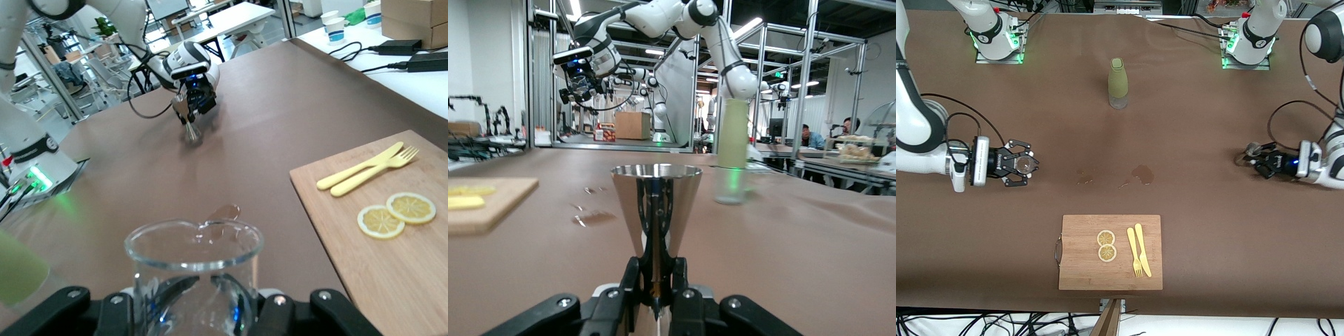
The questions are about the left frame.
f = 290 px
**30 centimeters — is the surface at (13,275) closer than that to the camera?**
nope

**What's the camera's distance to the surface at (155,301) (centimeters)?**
About 11.2 centimeters from the camera.

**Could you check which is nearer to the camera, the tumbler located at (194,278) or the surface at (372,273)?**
Going with the tumbler located at (194,278).

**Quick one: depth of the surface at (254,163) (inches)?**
25.2 inches.

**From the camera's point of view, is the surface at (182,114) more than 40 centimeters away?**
yep

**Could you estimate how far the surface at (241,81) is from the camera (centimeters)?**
Roughly 111.8 centimeters.

